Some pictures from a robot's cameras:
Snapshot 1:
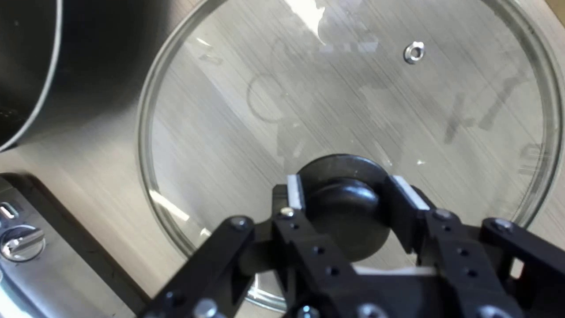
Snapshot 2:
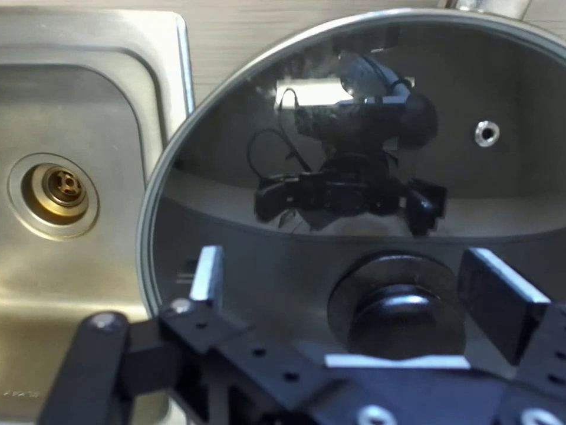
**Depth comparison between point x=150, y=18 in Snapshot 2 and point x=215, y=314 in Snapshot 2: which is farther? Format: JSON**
{"answer": "point x=150, y=18 in Snapshot 2"}

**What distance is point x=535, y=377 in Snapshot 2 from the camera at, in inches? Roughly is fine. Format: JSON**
{"answer_in": 3}

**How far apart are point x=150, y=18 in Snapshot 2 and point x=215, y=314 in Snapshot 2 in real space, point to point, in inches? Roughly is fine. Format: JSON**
{"answer_in": 10}

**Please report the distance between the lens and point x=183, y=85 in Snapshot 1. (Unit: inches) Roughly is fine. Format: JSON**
{"answer_in": 11}

